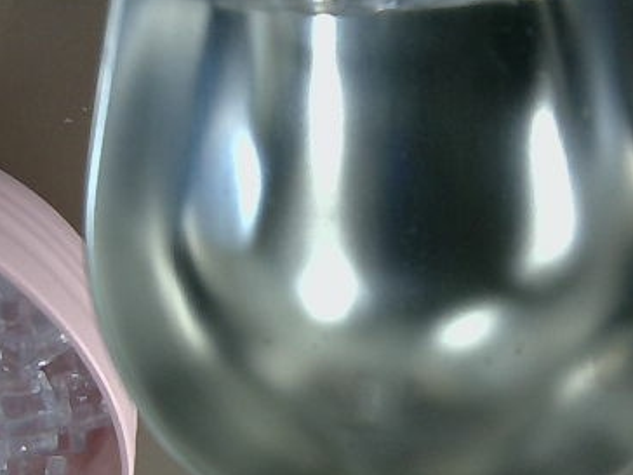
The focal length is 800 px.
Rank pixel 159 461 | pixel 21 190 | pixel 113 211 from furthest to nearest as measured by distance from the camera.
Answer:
pixel 159 461 > pixel 21 190 > pixel 113 211

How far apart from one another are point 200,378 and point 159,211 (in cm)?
2.9

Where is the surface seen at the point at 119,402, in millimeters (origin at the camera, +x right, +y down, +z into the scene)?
(-64, 53, 260)

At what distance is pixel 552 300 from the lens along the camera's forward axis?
0.15 metres

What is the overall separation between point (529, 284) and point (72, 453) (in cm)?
23.8

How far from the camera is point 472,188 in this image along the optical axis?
0.515 feet

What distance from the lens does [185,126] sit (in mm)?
141

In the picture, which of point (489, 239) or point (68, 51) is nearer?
point (489, 239)

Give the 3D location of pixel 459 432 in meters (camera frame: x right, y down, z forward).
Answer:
(0.024, 0.033, 0.135)

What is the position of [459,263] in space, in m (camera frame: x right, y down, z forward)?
(0.028, 0.005, 0.154)

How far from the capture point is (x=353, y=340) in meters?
0.15

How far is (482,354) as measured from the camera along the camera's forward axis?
0.14 meters

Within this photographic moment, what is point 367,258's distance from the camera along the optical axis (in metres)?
0.15

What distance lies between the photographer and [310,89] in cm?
15.1

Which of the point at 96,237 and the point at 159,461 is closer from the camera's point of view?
the point at 96,237

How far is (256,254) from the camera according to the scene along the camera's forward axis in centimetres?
14.1

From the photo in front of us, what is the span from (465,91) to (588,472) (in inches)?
2.97

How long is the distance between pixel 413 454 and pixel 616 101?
3.26 inches

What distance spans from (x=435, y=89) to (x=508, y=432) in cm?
6.6

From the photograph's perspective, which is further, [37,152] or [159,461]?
[159,461]

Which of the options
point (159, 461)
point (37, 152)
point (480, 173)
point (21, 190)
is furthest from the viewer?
point (159, 461)

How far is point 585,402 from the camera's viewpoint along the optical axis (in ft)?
0.46

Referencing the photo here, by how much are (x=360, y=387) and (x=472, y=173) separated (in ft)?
0.16
